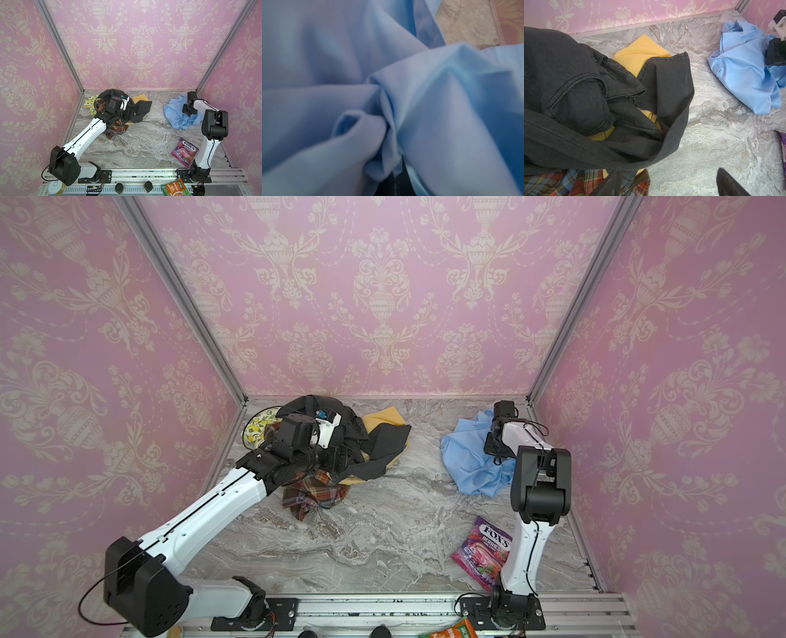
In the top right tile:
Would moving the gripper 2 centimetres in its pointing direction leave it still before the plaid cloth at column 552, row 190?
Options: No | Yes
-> Yes
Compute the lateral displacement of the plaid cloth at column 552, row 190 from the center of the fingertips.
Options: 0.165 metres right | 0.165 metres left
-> 0.165 metres left
